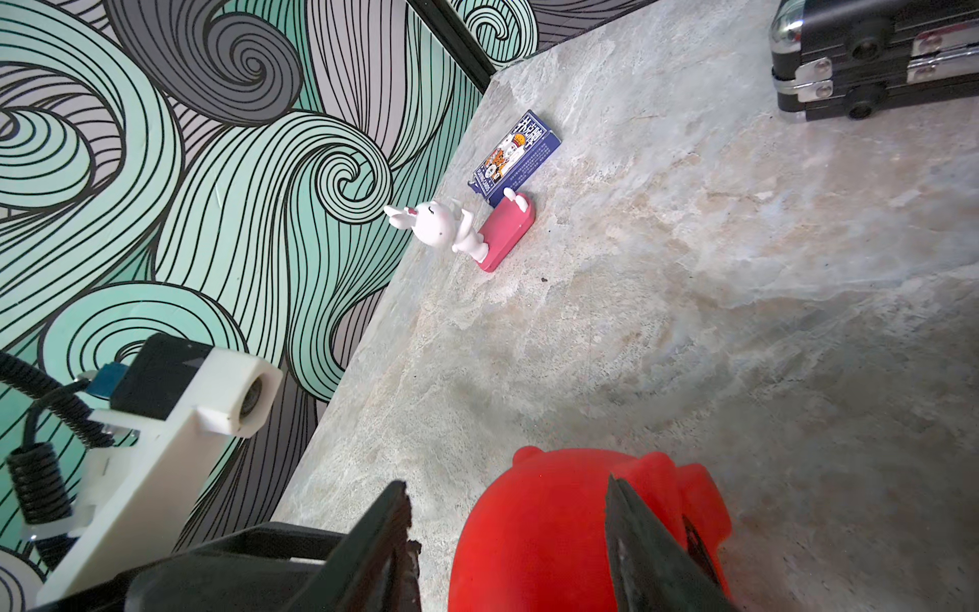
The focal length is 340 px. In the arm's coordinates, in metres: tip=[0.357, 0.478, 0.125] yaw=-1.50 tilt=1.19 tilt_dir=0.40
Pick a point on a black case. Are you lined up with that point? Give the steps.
Black case: pixel (861, 56)
Spot straight below the gripper: (645, 526)
Offset right in the image ≈ 0.150 m
Offset up in the image ≈ 0.159 m
Image right, in the arm's axes = (cos(yaw), sin(yaw)) = (cos(-1.50), sin(-1.50)) = (0.071, -0.997)
Image up, in the arm's axes = (-sin(yaw), cos(yaw)) = (0.997, 0.071)
Move = offset right × image right + offset up × image up = 0.150 × (0.071, -0.997) + 0.159 × (0.997, 0.071) = (0.169, -0.138) m
Target = tip + move = (0.357, 0.478) + (0.169, -0.138) = (0.526, 0.340) m
Distance to move = √(0.169² + (-0.138)²) = 0.218 m
Lined up (within 0.02 m)? 0.218 ≥ 0.02, so no
